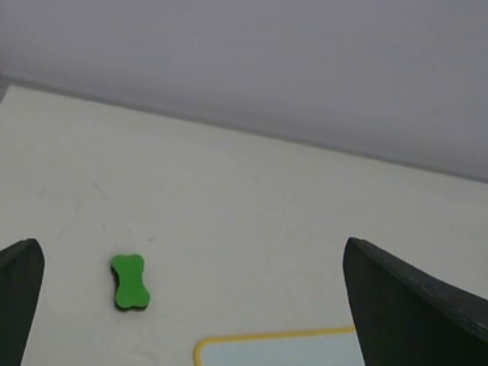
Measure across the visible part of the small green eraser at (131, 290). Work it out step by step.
Real span ≈ 7.3 cm
Edges: (128, 254), (133, 310)
Apparent span = √((133 - 128)² + (310 - 254)²) = 56 px
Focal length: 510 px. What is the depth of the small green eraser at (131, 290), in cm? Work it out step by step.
Distance = focal length × real span / apparent span = 510 × 7.3 / 56 = 66.5 cm
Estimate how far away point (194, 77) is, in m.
0.84
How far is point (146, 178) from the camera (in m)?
0.77
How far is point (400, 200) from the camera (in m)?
0.83
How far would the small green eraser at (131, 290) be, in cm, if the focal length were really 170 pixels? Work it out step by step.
Distance = focal length × real span / apparent span = 170 × 7.3 / 56 = 22.2 cm
